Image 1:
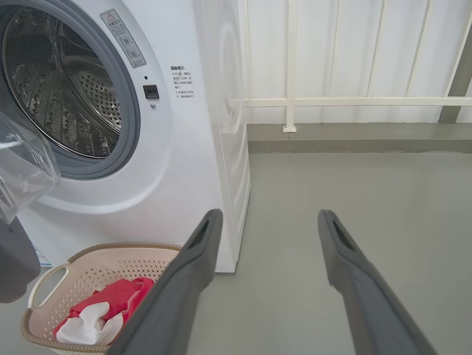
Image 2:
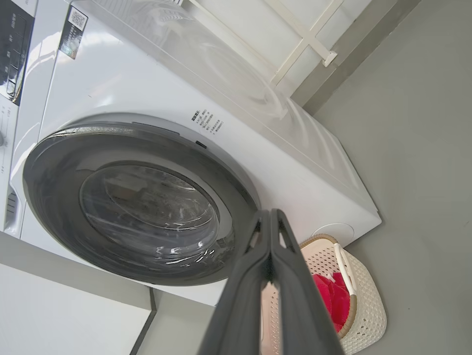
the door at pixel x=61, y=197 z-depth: 0.472 meters
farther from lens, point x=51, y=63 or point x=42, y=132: point x=42, y=132
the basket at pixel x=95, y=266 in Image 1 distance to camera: 0.578 meters
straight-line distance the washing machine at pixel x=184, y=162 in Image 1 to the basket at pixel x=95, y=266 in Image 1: 0.349 meters
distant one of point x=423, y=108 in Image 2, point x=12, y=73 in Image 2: point x=423, y=108 in Image 2
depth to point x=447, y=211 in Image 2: 0.425 meters
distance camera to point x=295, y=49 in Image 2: 1.049 meters
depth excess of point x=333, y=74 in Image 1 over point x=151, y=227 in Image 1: 0.553 meters
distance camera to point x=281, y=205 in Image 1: 0.824 meters
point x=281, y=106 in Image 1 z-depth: 1.155 meters
